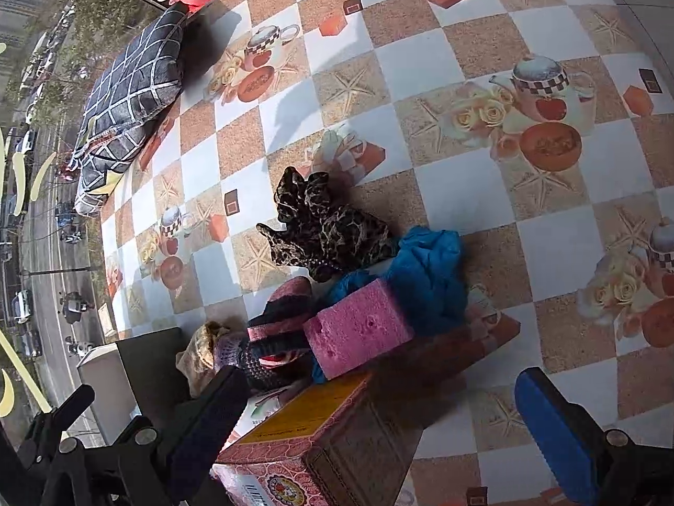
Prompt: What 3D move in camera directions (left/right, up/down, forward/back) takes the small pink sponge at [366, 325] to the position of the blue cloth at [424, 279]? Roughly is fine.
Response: right by 0.04 m, up by 0.03 m, forward by 0.01 m

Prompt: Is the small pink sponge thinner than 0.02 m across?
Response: no

